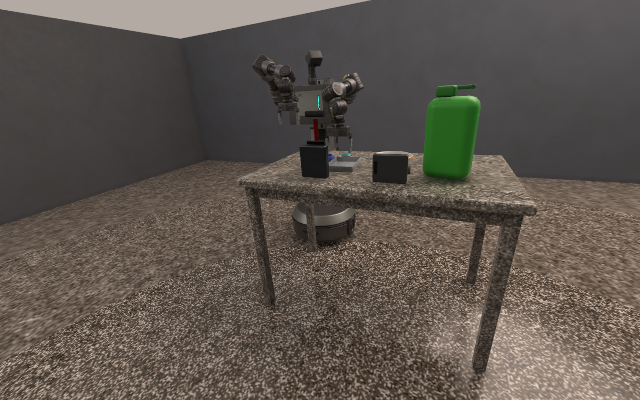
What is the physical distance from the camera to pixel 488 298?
3.372 ft

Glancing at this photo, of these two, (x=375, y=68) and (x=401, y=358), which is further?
(x=375, y=68)

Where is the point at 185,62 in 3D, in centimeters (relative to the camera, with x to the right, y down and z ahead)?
(-246.3, -251.8, 489.8)

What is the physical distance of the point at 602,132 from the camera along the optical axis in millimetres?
2946

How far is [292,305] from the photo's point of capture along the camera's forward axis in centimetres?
159.5

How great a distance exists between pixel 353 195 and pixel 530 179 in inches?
131.79

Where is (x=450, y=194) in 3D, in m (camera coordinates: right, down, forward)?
(0.466, -0.020, 0.956)

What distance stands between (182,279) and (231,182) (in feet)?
7.479

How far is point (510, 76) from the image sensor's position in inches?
121.73

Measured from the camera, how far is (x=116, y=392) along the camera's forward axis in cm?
117.8

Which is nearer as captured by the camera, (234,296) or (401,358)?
(401,358)

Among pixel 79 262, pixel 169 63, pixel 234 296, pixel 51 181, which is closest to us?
pixel 234 296

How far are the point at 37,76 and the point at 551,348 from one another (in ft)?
17.314

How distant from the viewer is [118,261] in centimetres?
216.6

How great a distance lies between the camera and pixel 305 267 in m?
1.934

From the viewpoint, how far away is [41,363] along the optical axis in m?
1.337

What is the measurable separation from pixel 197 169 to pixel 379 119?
3308 mm

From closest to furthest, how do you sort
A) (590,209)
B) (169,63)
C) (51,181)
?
(590,209), (51,181), (169,63)

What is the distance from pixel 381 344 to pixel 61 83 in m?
4.648

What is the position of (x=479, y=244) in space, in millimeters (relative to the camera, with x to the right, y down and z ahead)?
(926, 258, 1553)

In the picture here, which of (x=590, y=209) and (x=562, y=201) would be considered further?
(x=562, y=201)

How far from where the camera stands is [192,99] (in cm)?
510.9

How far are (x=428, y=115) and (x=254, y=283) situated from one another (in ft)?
4.783
